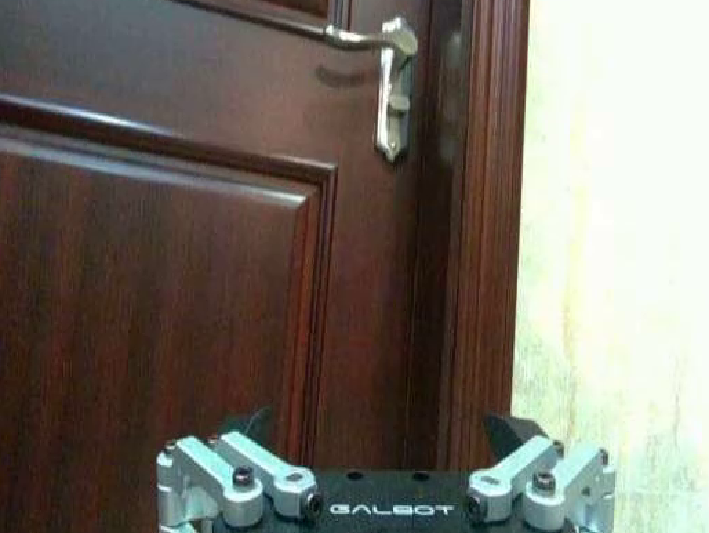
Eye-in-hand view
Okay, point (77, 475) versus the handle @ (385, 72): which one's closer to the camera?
point (77, 475)
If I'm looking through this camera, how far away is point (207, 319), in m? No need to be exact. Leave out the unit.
0.54
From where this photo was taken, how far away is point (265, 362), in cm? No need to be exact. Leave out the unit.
55
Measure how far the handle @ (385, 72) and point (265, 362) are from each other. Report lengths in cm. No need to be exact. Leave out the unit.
32
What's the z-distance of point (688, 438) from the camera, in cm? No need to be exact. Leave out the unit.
56
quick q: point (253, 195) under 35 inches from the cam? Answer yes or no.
yes
